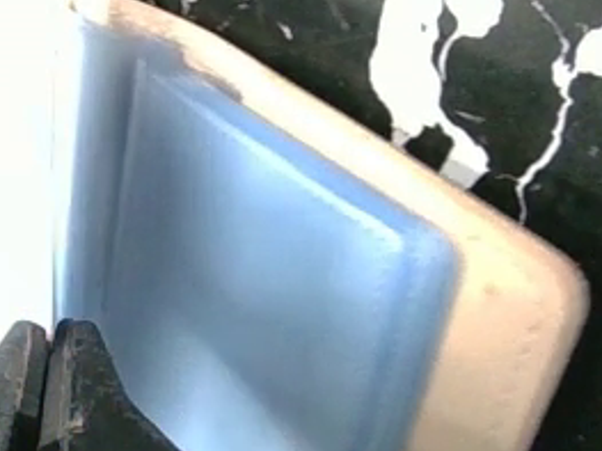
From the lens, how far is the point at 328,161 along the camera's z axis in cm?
13.9

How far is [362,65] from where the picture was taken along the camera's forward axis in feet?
0.456

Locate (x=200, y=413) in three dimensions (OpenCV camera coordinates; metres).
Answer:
(-0.018, 0.032, 0.170)

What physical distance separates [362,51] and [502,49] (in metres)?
0.021

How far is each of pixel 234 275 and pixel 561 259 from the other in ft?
0.165

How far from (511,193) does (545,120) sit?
0.010 m

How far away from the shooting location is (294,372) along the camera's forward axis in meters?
0.149

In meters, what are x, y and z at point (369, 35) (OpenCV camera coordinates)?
(0.008, -0.025, 0.137)

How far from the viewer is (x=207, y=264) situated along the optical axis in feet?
0.518

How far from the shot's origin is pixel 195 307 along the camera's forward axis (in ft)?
0.534

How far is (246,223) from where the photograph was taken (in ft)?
0.486

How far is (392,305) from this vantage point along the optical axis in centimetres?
13.1

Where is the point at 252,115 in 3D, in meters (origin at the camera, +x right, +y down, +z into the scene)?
(-0.008, -0.016, 0.147)

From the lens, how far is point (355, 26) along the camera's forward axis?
138mm

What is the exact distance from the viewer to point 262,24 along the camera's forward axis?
0.149 metres
